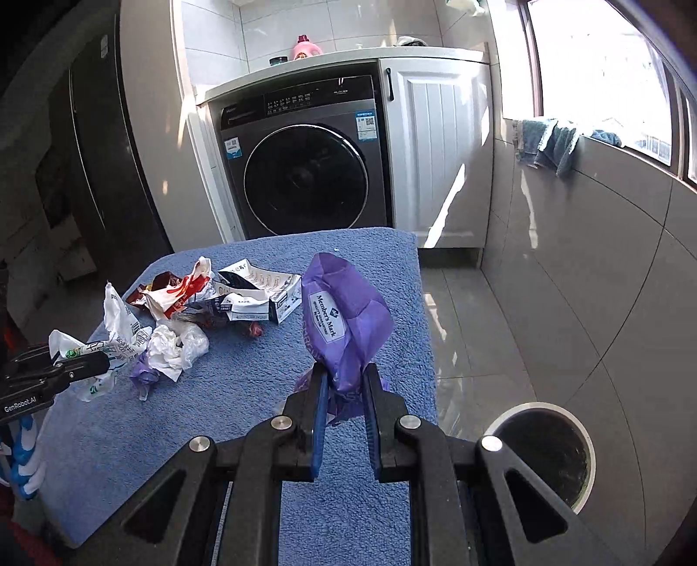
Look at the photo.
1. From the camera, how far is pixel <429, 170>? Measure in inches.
About 33.9 in
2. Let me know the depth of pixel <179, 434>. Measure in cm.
About 20.5 cm
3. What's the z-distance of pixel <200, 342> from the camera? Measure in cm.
About 27.3 cm
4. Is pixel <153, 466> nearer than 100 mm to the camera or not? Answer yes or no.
No
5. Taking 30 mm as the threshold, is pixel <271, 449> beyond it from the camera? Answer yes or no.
Yes
